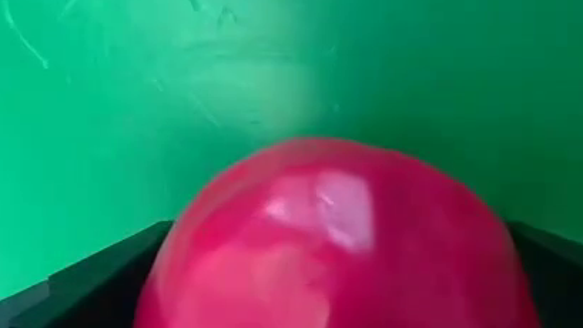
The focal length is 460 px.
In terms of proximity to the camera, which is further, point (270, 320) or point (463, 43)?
point (463, 43)

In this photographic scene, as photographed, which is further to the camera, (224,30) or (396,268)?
(224,30)

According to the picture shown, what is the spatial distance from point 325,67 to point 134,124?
0.05 m

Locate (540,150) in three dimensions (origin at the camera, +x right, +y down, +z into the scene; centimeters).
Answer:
(5.9, -0.3, 10.8)

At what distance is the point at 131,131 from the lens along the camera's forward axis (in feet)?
0.39

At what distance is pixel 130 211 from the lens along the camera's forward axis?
12.3 centimetres

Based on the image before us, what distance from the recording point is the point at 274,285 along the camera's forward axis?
68 mm

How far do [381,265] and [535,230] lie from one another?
50 mm

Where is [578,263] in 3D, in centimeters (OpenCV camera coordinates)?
(5.1, 1.8, 8.1)

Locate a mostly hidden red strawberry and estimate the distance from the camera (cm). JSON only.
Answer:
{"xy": [335, 287], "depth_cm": 6.5}

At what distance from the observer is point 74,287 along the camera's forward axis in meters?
0.07

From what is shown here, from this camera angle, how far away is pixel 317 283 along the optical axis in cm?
6.6

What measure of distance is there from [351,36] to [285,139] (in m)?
0.03

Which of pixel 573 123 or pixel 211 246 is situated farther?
pixel 573 123

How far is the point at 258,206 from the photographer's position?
7.4cm

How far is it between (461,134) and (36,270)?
4.72 inches

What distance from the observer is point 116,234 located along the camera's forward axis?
12.5 cm

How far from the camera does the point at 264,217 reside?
0.07 metres
